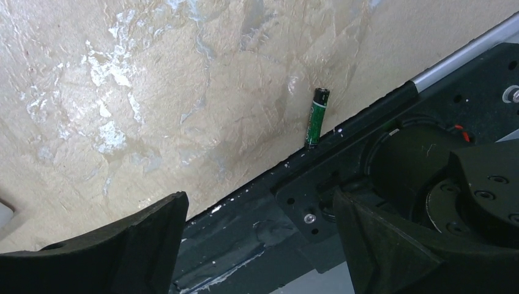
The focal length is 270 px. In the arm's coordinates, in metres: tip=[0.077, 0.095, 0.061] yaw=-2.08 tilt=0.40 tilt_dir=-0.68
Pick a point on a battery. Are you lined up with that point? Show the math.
Battery: at (321, 94)
Where the gripper would land: (256, 154)
Error right in the image ≈ 0.044 m
Error up in the image ≈ 0.046 m
Image right, in the arm's axes = (cos(yaw), sin(yaw)) = (cos(-2.08), sin(-2.08)) = (-0.487, -0.873)
Image up, in the arm's axes = (-sin(yaw), cos(yaw)) = (0.873, -0.487)
Move = error right · image right + error up · image up = 0.044 · (-0.487, -0.873) + 0.046 · (0.873, -0.487) = (0.019, -0.061) m
Goal = tip + move = (0.077, 0.095) + (0.019, -0.061) = (0.096, 0.034) m
Distance to move = √(0.019² + (-0.061)²) = 0.064 m
Lined up (within 0.02 m)? 0.064 ≥ 0.02, so no
